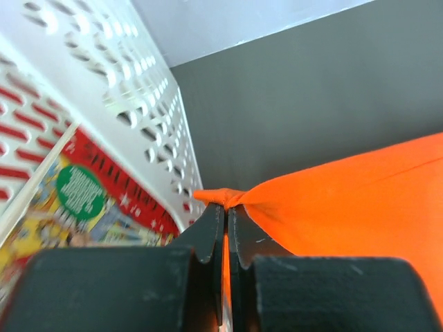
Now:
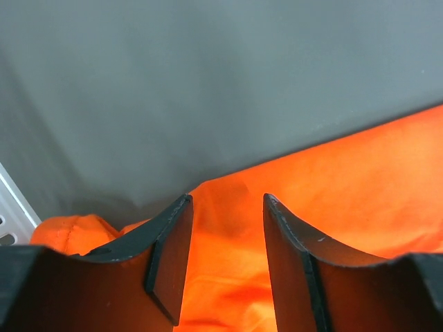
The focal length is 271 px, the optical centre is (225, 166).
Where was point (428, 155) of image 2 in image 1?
out of view
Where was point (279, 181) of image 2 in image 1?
hidden
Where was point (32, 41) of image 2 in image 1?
[251, 147]
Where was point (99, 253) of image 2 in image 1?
on the gripper
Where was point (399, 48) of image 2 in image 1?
out of view
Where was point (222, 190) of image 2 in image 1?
hidden
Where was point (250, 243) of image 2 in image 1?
hidden
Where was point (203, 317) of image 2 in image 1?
out of view
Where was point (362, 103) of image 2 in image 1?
out of view
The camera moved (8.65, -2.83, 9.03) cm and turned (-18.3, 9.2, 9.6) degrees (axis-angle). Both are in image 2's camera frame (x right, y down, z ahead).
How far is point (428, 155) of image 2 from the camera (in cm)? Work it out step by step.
Match in image 1: out of view, so can't triangulate
Depth by eye ≈ 17.5 cm
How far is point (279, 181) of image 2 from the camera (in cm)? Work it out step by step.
Match in image 1: hidden, so can't triangulate
Depth by eye ≈ 17.6 cm
